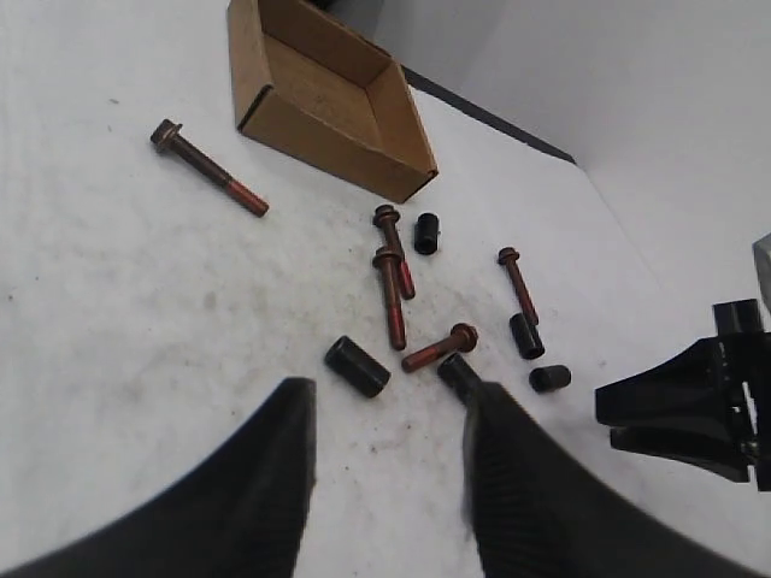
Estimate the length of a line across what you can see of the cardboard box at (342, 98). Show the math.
Real size ≈ 16.1 cm
Edge pixels: (231, 48), (425, 136)
Size in the image = √((425 - 231)² + (136 - 48)²) = 213 px
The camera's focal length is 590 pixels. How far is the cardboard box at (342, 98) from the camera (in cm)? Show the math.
Depth = focal length · real size / size in the image = 590 · 16.1 / 213 = 44.6 cm
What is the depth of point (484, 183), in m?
0.623
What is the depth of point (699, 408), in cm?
31.2
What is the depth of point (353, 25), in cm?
143.8
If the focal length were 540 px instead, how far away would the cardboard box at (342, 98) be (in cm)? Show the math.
Depth = focal length · real size / size in the image = 540 · 16.1 / 213 = 40.8 cm
